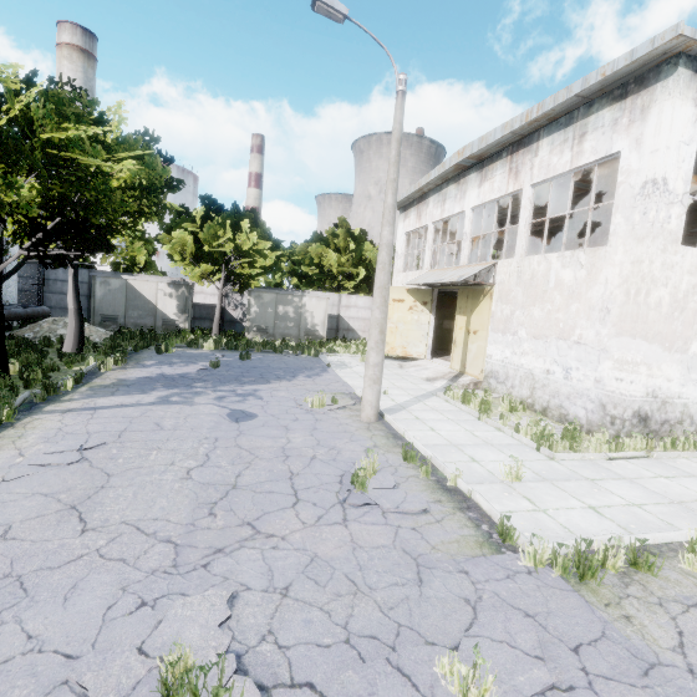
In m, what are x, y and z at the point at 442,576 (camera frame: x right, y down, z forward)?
(1.13, 2.72, 4.81)

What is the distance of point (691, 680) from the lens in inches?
145

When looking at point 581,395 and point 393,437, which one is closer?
point 393,437

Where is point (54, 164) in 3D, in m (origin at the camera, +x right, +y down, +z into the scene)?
(-7.64, -4.78, 10.36)

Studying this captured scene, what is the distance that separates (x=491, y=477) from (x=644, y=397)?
5787 millimetres

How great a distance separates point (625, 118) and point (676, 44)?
1.81 meters

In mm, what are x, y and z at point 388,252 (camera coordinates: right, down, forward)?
(1064, -2517, 10289)

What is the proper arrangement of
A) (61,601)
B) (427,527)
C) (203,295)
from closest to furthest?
(61,601), (427,527), (203,295)

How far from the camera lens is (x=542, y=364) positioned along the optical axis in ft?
43.7

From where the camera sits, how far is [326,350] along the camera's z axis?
23.2m

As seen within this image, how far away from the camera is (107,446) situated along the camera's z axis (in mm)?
7722

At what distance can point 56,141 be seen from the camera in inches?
406

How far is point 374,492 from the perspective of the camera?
22.3ft

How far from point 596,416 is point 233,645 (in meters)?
11.0

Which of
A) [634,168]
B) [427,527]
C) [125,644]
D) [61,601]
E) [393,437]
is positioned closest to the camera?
[125,644]

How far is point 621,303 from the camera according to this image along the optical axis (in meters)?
10.6

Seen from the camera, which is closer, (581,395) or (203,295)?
(581,395)

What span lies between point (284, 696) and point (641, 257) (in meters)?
11.7

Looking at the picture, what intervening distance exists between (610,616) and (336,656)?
3074mm

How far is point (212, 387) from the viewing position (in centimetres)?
1298

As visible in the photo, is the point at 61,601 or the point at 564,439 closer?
the point at 61,601

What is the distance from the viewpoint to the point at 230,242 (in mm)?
22887

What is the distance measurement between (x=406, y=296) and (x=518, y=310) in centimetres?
818
